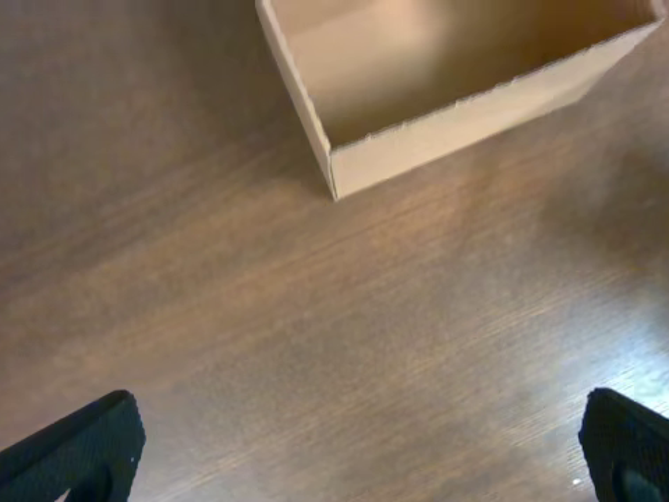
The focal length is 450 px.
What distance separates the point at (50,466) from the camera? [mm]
72 mm
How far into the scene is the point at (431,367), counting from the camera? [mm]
311 mm
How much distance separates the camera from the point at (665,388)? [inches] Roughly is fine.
12 in
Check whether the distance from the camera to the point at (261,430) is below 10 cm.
no
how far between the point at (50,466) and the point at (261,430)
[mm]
259 mm
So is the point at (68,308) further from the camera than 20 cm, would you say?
yes
